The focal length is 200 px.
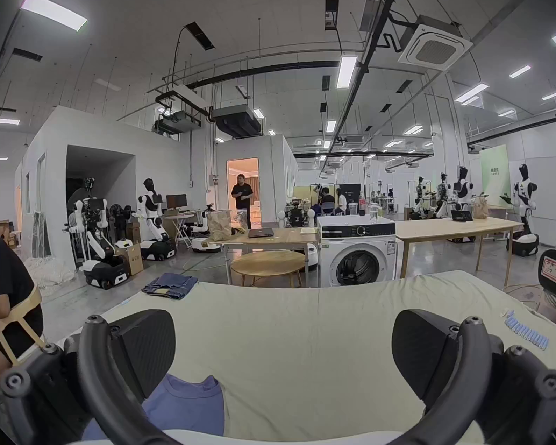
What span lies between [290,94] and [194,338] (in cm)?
816.4

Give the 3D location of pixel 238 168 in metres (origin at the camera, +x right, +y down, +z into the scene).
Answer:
(-1.391, -1.880, 6.706)

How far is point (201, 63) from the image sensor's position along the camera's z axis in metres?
4.105

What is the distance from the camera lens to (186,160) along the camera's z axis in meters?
5.775

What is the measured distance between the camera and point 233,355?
0.546m

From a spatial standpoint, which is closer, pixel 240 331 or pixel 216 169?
pixel 240 331

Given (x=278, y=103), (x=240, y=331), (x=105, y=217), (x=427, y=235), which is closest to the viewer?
(x=240, y=331)

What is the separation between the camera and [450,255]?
8.286ft

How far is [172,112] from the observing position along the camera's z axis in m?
4.497

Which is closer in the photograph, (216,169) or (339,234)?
(339,234)

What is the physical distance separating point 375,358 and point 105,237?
3.515m

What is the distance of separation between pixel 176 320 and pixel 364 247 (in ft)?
4.182

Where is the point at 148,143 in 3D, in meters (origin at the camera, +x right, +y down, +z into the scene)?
(-3.437, -2.061, 4.297)

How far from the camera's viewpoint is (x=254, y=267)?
71.32 inches

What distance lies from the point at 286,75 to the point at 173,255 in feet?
20.609

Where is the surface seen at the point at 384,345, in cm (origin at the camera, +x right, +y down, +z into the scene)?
(35.2, 41.4, 52.5)

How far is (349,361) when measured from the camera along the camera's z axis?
0.487 meters

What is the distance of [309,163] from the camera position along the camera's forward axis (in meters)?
8.292

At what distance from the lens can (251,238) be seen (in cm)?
167.8

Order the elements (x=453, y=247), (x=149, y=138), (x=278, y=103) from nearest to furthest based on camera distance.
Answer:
(x=453, y=247)
(x=149, y=138)
(x=278, y=103)

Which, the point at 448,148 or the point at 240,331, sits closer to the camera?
the point at 240,331

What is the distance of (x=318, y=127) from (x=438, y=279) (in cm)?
872.8

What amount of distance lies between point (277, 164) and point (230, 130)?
1.860 meters
